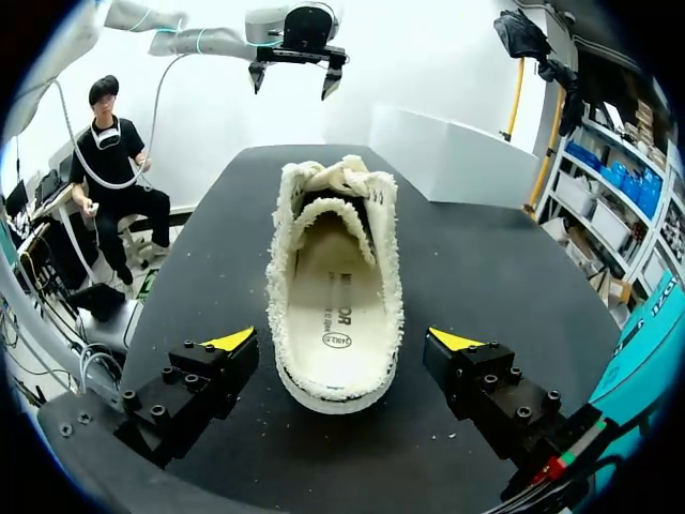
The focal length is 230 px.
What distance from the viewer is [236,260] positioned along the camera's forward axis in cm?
21.2

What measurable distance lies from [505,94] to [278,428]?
211.3 centimetres

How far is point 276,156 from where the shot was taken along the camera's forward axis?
0.50 metres

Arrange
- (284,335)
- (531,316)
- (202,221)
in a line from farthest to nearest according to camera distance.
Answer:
(202,221), (531,316), (284,335)

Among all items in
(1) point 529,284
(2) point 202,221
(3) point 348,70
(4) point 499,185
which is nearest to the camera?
(1) point 529,284

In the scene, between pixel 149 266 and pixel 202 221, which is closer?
pixel 202 221

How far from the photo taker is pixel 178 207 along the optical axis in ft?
4.84

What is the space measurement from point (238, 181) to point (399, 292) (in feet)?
1.23

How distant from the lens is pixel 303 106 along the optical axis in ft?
3.90

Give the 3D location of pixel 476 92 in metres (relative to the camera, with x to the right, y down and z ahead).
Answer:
(0.968, -1.176, 1.114)

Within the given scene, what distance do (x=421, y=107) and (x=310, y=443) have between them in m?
1.68

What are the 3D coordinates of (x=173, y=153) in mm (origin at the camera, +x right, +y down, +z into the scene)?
(-1235, -731, 1178)

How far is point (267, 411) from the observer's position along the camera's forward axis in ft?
0.36

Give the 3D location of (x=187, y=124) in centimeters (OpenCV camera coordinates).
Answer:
(-106.1, -88.0, 107.5)

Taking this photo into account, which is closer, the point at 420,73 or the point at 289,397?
the point at 289,397

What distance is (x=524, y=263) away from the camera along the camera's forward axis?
0.25 m

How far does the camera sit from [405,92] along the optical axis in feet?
3.83

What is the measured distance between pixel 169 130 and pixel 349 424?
182.5cm

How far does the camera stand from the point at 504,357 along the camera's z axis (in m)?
0.06

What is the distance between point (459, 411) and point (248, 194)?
0.36 metres

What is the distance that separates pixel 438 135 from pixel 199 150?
1.58 meters

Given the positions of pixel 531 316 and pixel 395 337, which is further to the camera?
pixel 531 316

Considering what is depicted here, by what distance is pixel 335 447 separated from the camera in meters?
0.10
